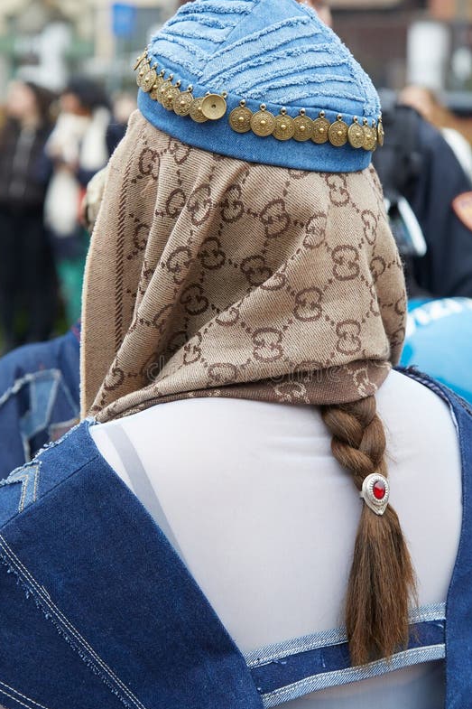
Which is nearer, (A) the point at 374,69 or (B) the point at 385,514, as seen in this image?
(B) the point at 385,514

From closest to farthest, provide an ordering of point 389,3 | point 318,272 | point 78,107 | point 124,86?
point 318,272, point 78,107, point 124,86, point 389,3

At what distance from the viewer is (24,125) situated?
341 inches

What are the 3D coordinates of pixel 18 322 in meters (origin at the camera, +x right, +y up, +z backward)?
(-1.86, 0.27, -9.72)

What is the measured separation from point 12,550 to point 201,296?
1.19 ft

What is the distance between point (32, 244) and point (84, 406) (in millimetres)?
7375

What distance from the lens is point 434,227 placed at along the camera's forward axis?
289cm

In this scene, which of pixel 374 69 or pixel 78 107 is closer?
pixel 78 107

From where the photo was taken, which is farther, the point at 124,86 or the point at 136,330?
the point at 124,86

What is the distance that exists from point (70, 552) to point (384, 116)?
198cm

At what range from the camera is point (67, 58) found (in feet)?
48.6

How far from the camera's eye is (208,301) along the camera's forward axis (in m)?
1.34

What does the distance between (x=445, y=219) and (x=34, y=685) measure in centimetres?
195

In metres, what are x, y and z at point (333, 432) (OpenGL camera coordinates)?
(0.11, -0.09, -1.32)

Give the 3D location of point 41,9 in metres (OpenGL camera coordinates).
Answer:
(-4.26, 7.57, -25.00)

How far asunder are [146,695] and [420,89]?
17.1ft

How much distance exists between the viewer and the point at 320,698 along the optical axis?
4.38 feet

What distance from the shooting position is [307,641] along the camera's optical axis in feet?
4.28

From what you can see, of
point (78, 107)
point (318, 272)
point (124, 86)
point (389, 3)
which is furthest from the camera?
point (389, 3)

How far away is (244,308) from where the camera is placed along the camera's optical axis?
1.29m

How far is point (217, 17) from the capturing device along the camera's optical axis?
4.50 ft

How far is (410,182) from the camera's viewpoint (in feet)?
9.57

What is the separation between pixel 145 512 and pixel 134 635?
14 centimetres
